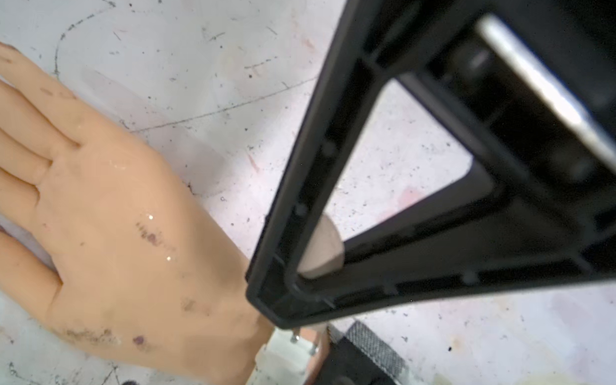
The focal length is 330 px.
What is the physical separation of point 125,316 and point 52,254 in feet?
0.127

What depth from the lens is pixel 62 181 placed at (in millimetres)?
114

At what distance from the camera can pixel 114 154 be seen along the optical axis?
11.3 centimetres

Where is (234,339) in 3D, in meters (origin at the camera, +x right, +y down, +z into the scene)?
(-0.027, 0.051, 0.118)

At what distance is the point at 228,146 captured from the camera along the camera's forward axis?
0.178 metres

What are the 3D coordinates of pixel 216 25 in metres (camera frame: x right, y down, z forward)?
(-0.054, -0.091, 0.193)

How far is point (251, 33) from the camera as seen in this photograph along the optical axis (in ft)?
0.653

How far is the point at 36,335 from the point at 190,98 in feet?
0.437

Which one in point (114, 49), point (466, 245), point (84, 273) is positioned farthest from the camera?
point (114, 49)

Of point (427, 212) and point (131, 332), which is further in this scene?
point (131, 332)

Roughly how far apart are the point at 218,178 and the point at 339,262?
10.5 cm

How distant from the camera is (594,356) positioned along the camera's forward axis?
0.219 meters

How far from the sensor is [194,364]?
11.8cm

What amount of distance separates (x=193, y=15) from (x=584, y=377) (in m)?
0.288

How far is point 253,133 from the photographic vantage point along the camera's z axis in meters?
0.184

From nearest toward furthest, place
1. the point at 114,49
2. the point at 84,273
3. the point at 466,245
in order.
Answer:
the point at 466,245
the point at 84,273
the point at 114,49

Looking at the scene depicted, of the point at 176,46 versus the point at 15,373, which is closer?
the point at 15,373

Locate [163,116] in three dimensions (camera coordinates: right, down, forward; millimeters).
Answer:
(-78, -38, 169)

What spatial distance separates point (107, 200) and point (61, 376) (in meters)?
0.084

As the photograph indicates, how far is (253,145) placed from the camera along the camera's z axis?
18.3 cm

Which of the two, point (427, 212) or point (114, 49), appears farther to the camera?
point (114, 49)

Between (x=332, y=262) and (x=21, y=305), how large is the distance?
0.130m

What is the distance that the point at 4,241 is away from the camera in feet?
0.388
